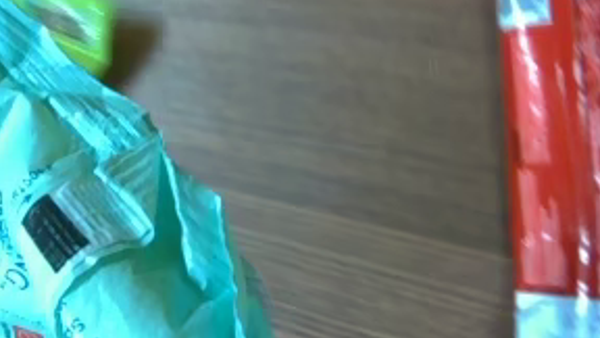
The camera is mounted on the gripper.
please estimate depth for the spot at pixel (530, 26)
227 millimetres.
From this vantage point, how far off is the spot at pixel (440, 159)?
243 millimetres.
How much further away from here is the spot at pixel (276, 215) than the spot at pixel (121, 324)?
185 millimetres.
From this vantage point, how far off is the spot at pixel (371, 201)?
249 millimetres.
